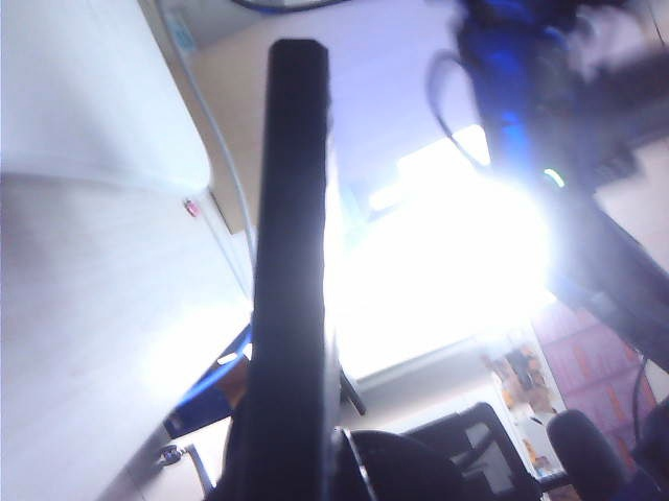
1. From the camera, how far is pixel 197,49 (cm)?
54.1 cm
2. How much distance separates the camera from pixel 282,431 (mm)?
70 mm
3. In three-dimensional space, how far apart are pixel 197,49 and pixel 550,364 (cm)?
182.8 cm
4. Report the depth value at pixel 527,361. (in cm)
192.7 cm
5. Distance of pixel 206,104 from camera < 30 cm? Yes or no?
no
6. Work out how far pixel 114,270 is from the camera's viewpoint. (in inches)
12.4 in
